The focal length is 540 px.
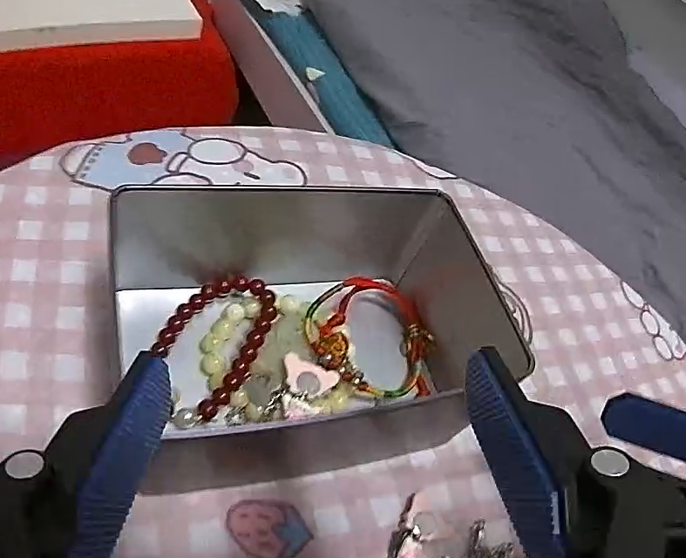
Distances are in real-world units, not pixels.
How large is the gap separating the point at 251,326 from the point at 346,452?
2.76 inches

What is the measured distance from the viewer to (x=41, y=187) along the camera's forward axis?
24.1 centimetres

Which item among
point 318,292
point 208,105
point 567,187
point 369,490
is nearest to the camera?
point 369,490

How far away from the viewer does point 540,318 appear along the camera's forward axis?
30.5 centimetres

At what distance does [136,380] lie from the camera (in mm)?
103

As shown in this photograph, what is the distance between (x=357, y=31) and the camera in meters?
0.93

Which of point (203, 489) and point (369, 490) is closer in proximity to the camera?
point (203, 489)

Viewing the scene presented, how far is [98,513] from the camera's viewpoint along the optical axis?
75mm

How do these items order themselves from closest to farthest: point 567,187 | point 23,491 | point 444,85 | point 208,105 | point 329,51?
point 23,491 → point 567,187 → point 444,85 → point 329,51 → point 208,105

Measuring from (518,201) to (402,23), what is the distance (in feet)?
1.52

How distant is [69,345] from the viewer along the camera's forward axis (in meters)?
0.20

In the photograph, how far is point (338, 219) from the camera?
0.23m

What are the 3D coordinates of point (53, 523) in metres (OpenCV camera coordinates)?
(-0.042, 0.038, 0.066)

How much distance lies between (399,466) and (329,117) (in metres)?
0.75

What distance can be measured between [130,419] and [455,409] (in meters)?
0.12

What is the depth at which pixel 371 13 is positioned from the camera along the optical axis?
3.135 ft

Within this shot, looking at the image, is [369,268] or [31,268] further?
[369,268]

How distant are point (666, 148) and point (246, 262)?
1.15 metres

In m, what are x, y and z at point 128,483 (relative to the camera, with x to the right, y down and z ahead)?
(-0.038, 0.038, 0.088)

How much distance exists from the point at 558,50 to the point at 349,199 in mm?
1190

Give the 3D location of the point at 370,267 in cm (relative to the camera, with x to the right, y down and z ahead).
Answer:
(1.3, -0.6, 26.1)

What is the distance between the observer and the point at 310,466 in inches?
7.63

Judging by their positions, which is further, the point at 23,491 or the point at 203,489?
the point at 203,489
